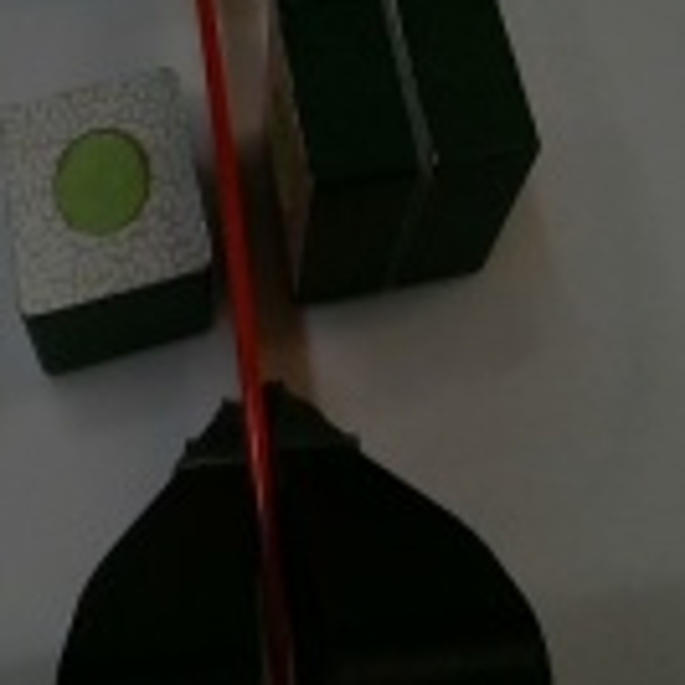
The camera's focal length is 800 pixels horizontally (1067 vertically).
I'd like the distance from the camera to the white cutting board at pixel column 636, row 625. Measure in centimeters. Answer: 14.9
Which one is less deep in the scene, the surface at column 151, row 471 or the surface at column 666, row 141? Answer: surface at column 151, row 471
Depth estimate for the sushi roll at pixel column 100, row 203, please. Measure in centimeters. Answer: 13.5
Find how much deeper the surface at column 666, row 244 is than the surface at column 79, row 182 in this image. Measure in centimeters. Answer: 3.8
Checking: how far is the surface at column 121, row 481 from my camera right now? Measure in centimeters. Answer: 14.6
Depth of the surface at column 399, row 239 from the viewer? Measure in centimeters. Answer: 14.6
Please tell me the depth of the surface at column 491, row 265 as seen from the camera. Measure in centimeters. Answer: 16.9
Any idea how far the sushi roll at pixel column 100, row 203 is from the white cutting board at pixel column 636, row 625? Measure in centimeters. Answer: 11.0
